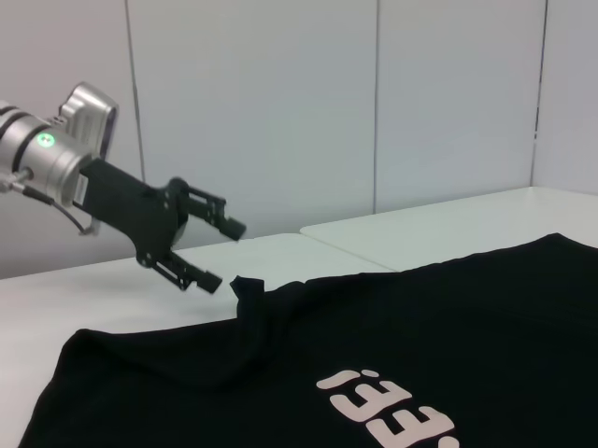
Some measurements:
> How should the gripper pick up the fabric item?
Pinch a raised fold or edge.
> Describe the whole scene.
A black piece of clothing with light pinkish print lies across a white table, with part of its fabric bunched up into a fold. A silver and white robot arm with an open dark gripper comes in from the left above it. Plain pale panels stand behind the table.
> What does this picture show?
A robot arm with a dark two-fingered gripper reaches over a white table where a black garment with pale lettering is spread out.
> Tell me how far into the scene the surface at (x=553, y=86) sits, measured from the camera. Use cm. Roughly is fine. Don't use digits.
One hundred sixteen centimetres.
